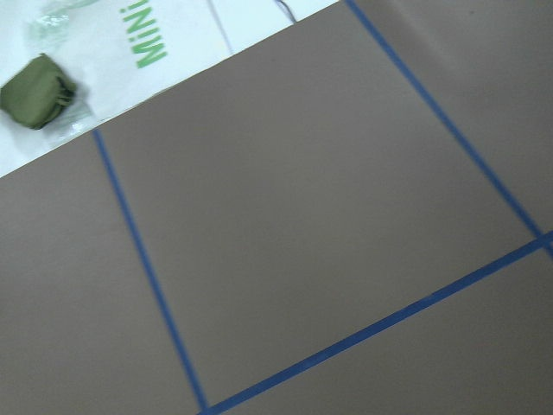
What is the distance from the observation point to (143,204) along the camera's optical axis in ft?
1.752

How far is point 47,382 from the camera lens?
48.3 centimetres

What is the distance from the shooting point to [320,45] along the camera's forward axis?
21.77 inches

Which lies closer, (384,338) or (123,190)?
(384,338)

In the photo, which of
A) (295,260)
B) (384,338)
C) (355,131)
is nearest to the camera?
(384,338)

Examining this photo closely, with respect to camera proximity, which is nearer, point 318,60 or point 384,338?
point 384,338

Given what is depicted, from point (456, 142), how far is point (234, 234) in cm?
28.6

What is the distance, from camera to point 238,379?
43.5 cm

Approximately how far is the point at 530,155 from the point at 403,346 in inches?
10.10

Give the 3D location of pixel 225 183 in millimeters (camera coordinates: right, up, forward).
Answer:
(-66, 34, 518)

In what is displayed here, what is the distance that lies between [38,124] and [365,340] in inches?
23.62

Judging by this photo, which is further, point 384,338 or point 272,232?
point 272,232

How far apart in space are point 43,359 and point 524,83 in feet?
2.207

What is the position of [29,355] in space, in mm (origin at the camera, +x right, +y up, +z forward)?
(-308, -182, 498)

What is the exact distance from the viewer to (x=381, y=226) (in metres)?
0.460

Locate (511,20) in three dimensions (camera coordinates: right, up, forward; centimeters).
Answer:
(29.7, 24.1, 50.7)

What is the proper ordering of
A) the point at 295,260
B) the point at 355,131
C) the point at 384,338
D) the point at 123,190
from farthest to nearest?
1. the point at 123,190
2. the point at 355,131
3. the point at 295,260
4. the point at 384,338

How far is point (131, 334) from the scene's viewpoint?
1.573 feet

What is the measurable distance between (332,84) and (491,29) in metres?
0.210

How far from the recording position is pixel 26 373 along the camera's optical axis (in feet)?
1.613

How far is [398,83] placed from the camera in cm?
51.2

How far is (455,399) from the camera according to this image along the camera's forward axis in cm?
39.4

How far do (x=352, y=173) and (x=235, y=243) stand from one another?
6.51 inches
